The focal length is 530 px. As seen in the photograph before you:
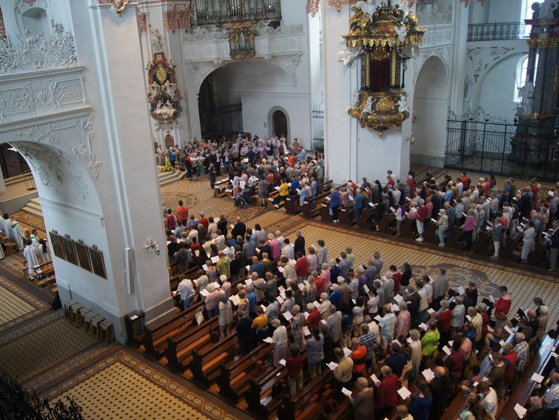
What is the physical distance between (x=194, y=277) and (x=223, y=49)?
1324cm

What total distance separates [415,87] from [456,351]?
15.8 m

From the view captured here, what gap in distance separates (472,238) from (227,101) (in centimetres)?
1721

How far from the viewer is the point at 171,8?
22.9 meters

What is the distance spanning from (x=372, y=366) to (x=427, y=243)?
21.0 feet

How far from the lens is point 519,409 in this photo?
755 cm

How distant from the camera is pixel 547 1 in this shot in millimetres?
18547

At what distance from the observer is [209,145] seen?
74.7 ft

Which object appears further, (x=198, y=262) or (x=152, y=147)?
(x=198, y=262)

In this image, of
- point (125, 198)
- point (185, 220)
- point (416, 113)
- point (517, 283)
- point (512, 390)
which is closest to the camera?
point (512, 390)

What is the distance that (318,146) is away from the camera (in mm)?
25016

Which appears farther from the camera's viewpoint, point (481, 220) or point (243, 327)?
point (481, 220)

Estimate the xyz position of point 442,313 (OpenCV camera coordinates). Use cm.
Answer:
(291, 185, 948)

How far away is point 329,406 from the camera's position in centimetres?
834

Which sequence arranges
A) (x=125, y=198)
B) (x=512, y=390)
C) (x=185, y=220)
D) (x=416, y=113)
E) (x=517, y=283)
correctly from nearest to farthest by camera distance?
(x=512, y=390) → (x=125, y=198) → (x=517, y=283) → (x=185, y=220) → (x=416, y=113)

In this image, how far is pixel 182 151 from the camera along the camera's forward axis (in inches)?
931

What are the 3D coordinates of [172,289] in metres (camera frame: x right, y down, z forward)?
(-2.54, 1.89, 12.58)

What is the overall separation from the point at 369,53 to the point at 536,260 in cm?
806

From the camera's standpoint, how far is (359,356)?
871 cm

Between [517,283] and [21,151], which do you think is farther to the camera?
[517,283]

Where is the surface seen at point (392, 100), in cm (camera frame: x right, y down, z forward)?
(365, -354, 1712)

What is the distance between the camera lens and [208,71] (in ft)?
79.3

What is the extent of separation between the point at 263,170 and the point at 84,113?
31.9 ft
